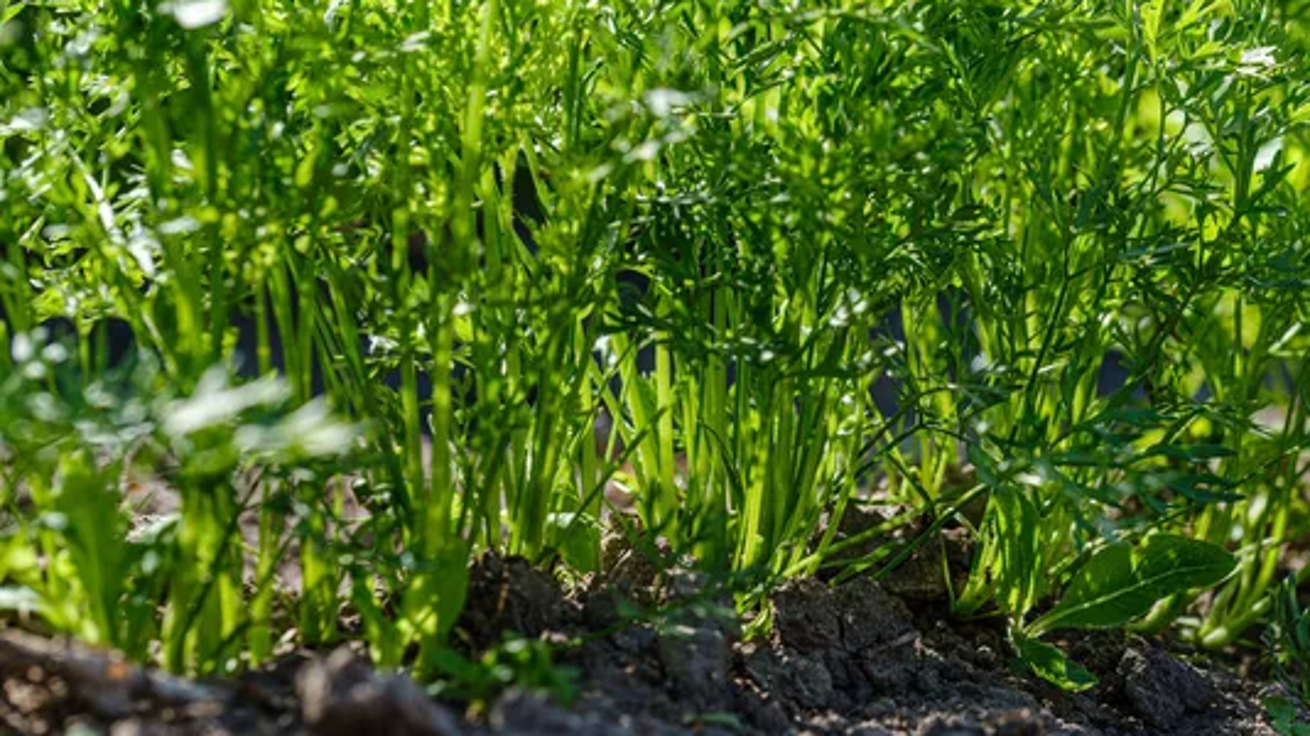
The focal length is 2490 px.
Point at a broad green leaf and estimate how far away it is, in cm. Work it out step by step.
Location: (1137, 582)
Edge pixels: (1031, 626), (1225, 550)
Size in the image = √((1225 − 1031)² + (626 − 550)²) = 208 px
Actual size ≈ 7.0 cm
Distance from the camera = focal length × actual size / size in the image = 2490 × 7.0 / 208 = 83.8 cm
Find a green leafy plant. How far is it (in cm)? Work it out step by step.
Location: (504, 673)
Edge pixels: (440, 675), (575, 670)
Size in the image = √((575 − 440)² + (675 − 670)²) = 135 px
Actual size ≈ 3.6 cm
Distance from the camera = focal length × actual size / size in the image = 2490 × 3.6 / 135 = 66.4 cm
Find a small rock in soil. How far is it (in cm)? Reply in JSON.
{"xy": [369, 710], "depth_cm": 60.5}
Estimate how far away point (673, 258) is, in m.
0.76
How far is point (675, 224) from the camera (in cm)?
74.0
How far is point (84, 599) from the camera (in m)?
0.68
